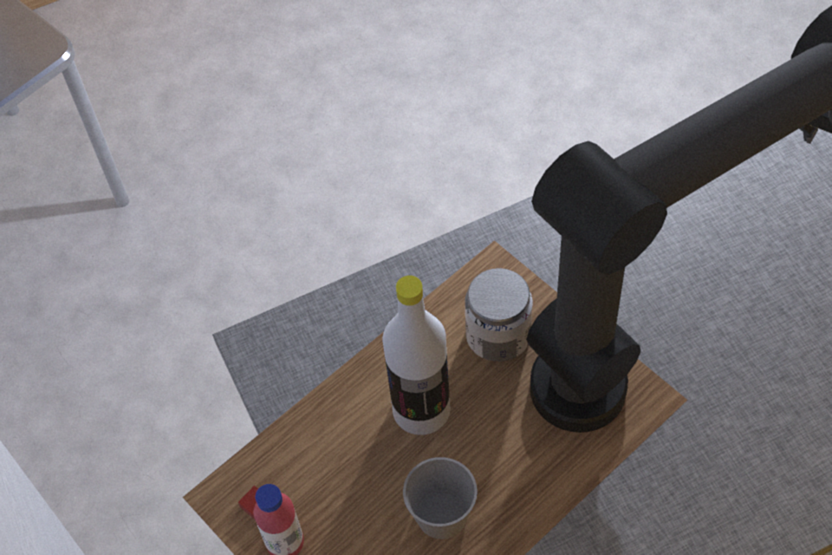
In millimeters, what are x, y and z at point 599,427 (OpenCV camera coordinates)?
(236, 193, 1653)

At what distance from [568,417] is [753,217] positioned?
438 mm

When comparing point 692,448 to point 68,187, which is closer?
point 692,448

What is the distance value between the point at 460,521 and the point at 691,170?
50.0cm

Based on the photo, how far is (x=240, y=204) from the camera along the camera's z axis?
2667 millimetres

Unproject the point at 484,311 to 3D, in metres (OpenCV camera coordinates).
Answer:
(0.088, 0.044, 1.643)

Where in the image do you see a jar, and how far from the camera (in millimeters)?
[497,315], 1639 millimeters

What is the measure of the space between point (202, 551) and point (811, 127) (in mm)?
1255

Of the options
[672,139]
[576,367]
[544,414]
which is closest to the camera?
[672,139]

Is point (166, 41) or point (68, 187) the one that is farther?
point (166, 41)

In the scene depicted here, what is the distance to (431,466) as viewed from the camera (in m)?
1.575

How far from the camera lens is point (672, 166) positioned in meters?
1.350

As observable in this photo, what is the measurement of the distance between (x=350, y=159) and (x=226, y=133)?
11.12 inches

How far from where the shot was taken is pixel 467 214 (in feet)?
8.608

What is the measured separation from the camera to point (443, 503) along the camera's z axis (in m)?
1.612

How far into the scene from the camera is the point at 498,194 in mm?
2647

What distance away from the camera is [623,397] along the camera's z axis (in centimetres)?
164.9

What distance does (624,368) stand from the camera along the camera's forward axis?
1588 millimetres

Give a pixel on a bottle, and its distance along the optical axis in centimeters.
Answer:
(277,521), 149.8 centimeters
